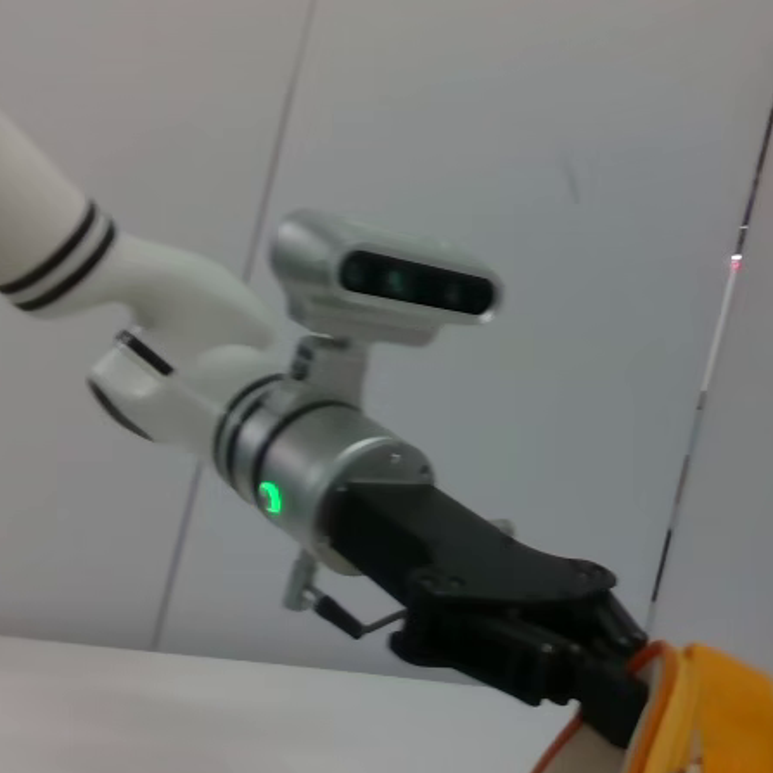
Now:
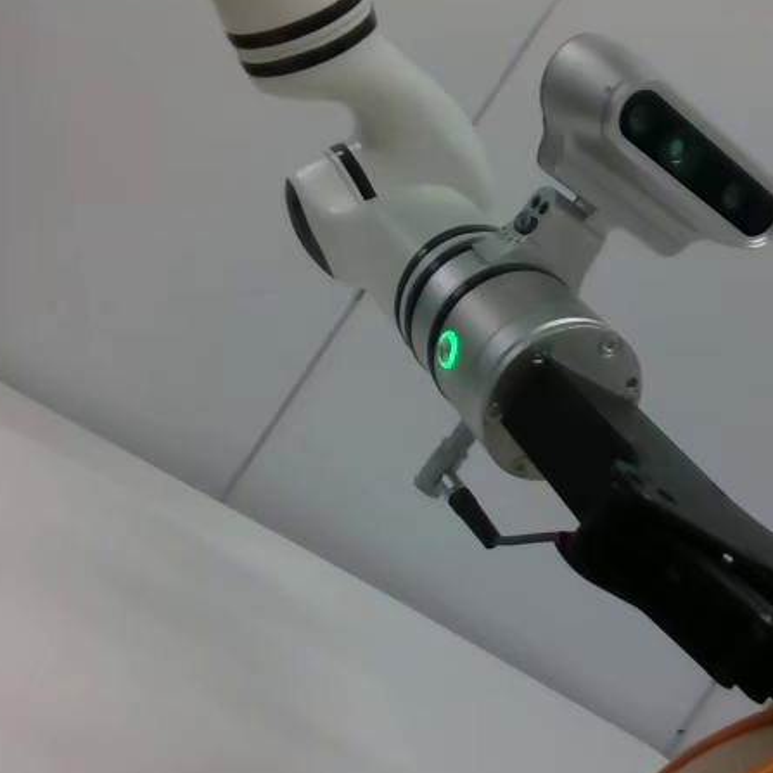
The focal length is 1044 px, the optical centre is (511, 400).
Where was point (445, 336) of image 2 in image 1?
[263, 487]
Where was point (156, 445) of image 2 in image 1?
[70, 622]
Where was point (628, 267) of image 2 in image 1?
hidden
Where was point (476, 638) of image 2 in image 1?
[430, 677]
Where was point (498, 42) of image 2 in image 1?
[249, 150]
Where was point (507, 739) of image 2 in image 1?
[481, 758]
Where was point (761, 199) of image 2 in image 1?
[478, 286]
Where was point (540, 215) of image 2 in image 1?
[308, 361]
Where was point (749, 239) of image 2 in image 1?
[478, 316]
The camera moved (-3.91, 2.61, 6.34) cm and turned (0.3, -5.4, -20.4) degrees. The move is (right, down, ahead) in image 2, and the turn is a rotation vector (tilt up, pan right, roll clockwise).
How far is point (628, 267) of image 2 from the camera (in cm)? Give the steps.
Same point in image 1: hidden, so can't triangulate
Estimated depth: about 83.0 cm
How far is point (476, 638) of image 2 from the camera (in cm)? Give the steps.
Same point in image 1: (430, 677)
Lens distortion: small
Without the rotation = (430, 677) rotated by (-0.3, 5.4, 20.4) degrees = (435, 653)
Parallax in x = 435 - 476 = -41 px
Pixels from centre = 435 - 511 = -76 px
Depth = (focal length * move right - pixels from centre * move ahead) / parallax = (1044 * (-3.91) - (-76) * 6.34) / (-41) = (-4082.04 - (-481.84)) / (-41) = -3600.2 / (-41) = 87.8 cm
